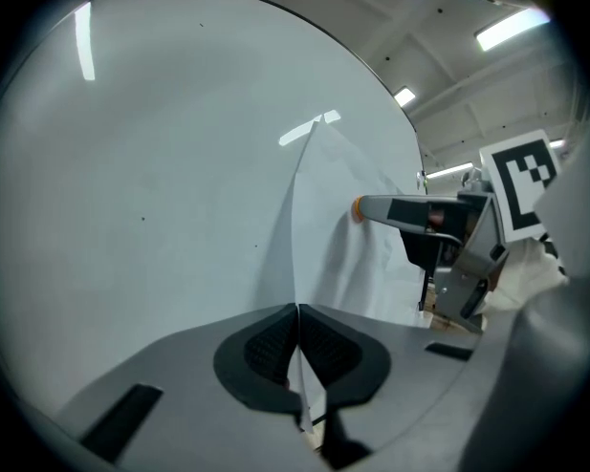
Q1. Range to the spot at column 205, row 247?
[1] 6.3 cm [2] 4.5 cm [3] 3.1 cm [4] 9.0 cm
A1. 4

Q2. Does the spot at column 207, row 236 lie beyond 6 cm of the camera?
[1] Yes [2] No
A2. 1

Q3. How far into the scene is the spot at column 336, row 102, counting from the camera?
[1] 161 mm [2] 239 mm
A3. 1

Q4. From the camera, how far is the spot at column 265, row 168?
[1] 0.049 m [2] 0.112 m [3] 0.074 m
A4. 2

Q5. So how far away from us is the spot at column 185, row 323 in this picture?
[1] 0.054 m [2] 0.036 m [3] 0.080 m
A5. 3

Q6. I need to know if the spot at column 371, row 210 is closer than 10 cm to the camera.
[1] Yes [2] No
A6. 2

